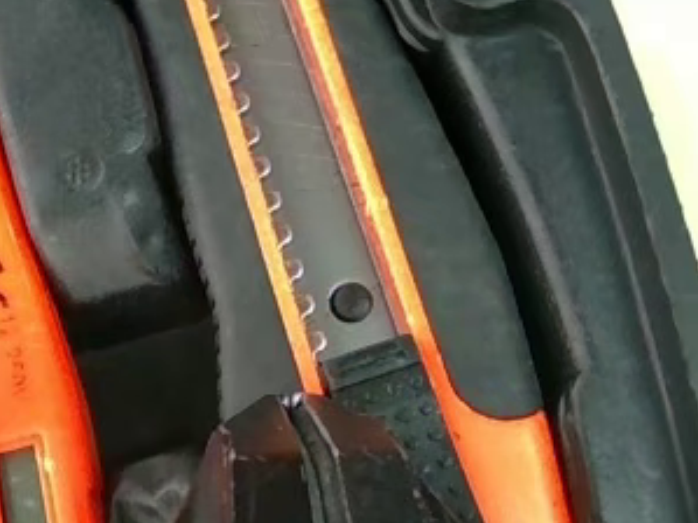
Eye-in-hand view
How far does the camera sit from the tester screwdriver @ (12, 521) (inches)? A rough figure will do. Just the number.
4
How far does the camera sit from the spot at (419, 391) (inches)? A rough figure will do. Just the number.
4
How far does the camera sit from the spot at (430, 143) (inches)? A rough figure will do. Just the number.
5
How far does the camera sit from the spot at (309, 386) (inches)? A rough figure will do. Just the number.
4
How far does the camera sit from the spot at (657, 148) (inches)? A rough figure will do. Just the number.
4
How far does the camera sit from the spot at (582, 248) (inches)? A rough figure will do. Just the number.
4
